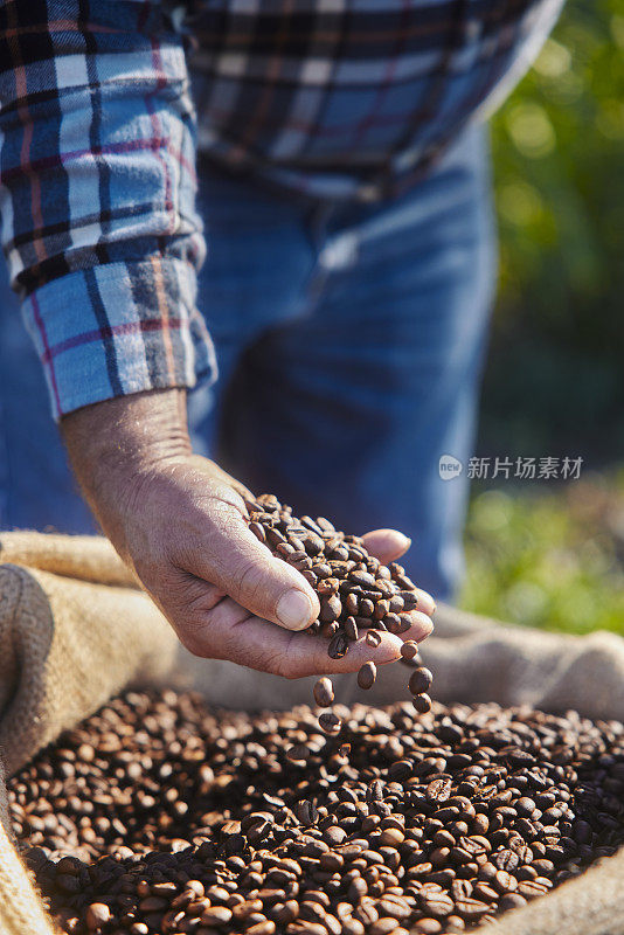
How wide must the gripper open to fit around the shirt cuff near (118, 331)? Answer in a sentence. The shirt cuff near (118, 331) is approximately 88 mm in width.
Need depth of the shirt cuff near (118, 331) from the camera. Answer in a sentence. The camera sees the shirt cuff near (118, 331) at a depth of 709 mm.
